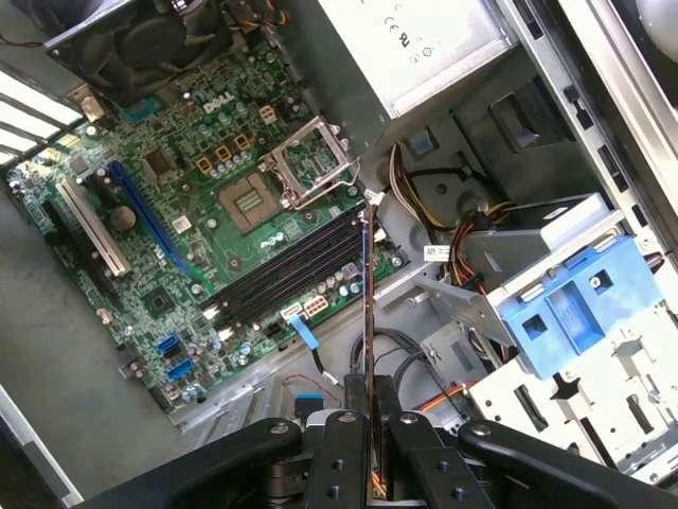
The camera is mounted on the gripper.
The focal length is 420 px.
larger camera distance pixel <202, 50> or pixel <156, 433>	pixel <156, 433>
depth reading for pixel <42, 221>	34.4 cm
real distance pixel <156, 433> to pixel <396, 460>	29.5 cm
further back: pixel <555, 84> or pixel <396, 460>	pixel <555, 84>
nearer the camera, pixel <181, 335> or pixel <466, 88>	pixel <466, 88>
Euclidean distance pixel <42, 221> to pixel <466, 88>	34.8 cm
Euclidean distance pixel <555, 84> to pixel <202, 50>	22.6 cm
